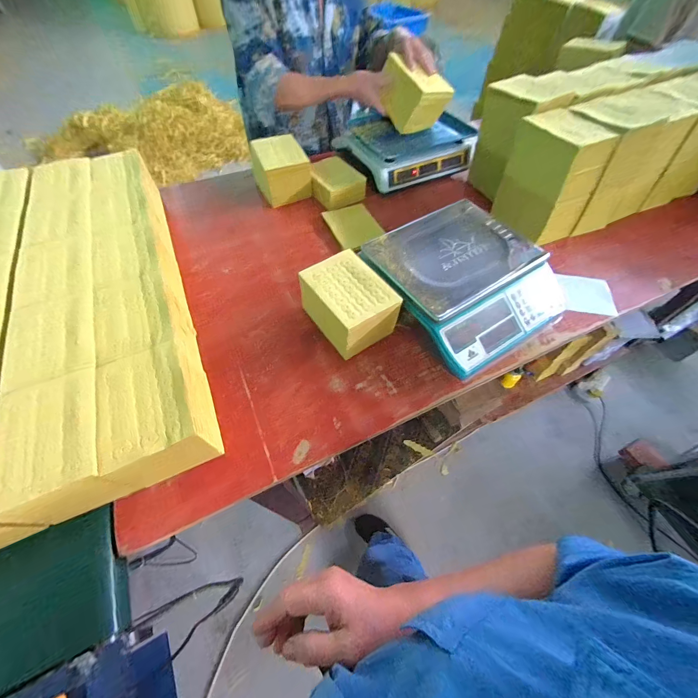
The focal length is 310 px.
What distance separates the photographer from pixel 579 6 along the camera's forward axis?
1.423 m

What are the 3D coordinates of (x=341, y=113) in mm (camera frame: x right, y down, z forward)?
(-23, -778, 1026)

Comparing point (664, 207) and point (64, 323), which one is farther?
point (664, 207)

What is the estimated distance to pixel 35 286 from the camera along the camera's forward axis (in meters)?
0.526

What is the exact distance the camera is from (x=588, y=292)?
682 mm

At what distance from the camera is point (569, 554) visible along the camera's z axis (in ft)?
1.062

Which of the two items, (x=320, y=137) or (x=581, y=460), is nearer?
(x=320, y=137)

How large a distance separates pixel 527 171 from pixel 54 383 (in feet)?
3.200

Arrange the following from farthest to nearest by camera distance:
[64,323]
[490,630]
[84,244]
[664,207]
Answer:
[664,207] > [84,244] > [64,323] > [490,630]

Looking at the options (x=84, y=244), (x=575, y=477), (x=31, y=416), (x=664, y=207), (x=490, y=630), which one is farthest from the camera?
(x=575, y=477)

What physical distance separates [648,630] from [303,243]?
769mm

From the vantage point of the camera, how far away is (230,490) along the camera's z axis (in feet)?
1.569

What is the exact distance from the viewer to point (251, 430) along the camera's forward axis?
0.513 meters

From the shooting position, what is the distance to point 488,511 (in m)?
1.335

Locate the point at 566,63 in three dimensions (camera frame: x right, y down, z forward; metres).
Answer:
(0.663, -0.870, 0.949)

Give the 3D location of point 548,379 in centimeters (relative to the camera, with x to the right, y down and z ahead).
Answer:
(76.4, 11.7, 119.0)

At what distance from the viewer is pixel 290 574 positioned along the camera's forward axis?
1.113 meters

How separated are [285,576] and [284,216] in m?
1.198

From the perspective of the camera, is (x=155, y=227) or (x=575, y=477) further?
(x=575, y=477)

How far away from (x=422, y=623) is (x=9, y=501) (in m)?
0.458

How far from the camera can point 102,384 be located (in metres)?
0.434

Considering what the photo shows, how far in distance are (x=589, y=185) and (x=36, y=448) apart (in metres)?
1.081

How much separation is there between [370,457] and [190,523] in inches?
24.91
